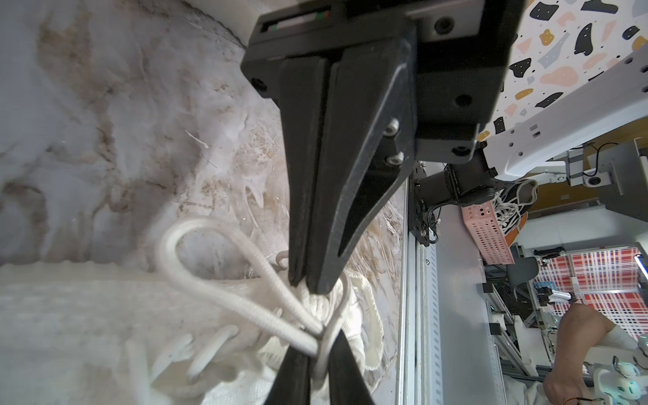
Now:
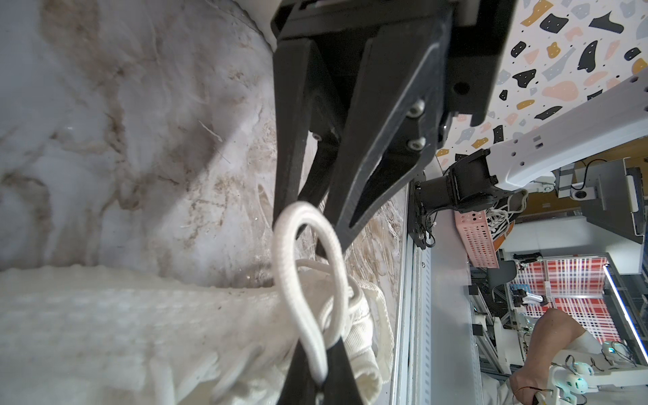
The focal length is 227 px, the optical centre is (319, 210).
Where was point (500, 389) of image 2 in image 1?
[527, 393]
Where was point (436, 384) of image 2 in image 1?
[449, 384]
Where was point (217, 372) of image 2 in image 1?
[191, 353]
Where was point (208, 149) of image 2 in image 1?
[195, 155]
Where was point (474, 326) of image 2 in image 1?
[491, 325]
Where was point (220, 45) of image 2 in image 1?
[204, 60]
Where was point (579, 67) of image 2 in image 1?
[576, 51]
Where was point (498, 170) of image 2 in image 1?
[497, 162]
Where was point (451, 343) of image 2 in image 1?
[465, 343]
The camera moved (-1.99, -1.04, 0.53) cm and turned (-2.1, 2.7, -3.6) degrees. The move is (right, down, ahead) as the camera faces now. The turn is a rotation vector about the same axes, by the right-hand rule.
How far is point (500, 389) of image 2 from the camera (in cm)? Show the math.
Same point in image 1: (527, 393)
Lens distortion: small, but non-square pixels can throw off triangulation
Estimated depth ≈ 82.4 cm
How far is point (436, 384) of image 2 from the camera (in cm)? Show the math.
Same point in image 1: (449, 384)
Lens distortion: small, but non-square pixels can throw off triangulation
Estimated depth ≈ 37.9 cm
